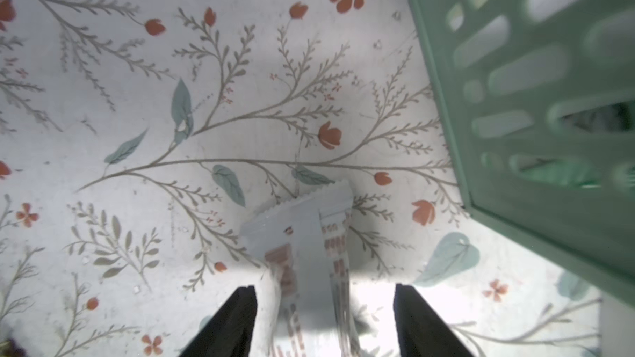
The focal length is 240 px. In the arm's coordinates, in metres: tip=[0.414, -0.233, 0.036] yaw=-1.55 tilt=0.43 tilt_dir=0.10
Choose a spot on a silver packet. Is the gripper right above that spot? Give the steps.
Silver packet: at (305, 245)
Spot straight below the gripper: (321, 298)
Error right in the image ~ -0.007 m
Error up in the image ~ 0.021 m
Image right, in the arm's axes = (cos(yaw), sin(yaw)) = (cos(-1.55), sin(-1.55)) = (0.021, -1.000)
Image up, in the arm's axes = (-sin(yaw), cos(yaw)) = (1.000, 0.021)
Move = error right * image right + error up * image up = -0.007 * (0.021, -1.000) + 0.021 * (1.000, 0.021) = (0.021, 0.007) m
Target = tip + move = (0.414, -0.233) + (0.021, 0.007) = (0.435, -0.226) m
Length of the move = sqrt(0.021**2 + 0.007**2) = 0.022 m
Lined up (within 0.02 m)? 0.022 >= 0.02, so no
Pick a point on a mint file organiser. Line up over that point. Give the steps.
Mint file organiser: at (530, 100)
Spot straight below the gripper: (321, 298)
Error right in the image ~ 0.055 m
Error up in the image ~ 0.067 m
Image right, in the arm's axes = (cos(yaw), sin(yaw)) = (cos(-1.55), sin(-1.55)) = (0.021, -1.000)
Image up, in the arm's axes = (-sin(yaw), cos(yaw)) = (1.000, 0.021)
Move = error right * image right + error up * image up = 0.055 * (0.021, -1.000) + 0.067 * (1.000, 0.021) = (0.068, -0.054) m
Target = tip + move = (0.414, -0.233) + (0.068, -0.054) = (0.482, -0.287) m
Length of the move = sqrt(0.068**2 + (-0.054)**2) = 0.087 m
Lined up before the move (within 0.02 m)? 0.087 >= 0.02, so no
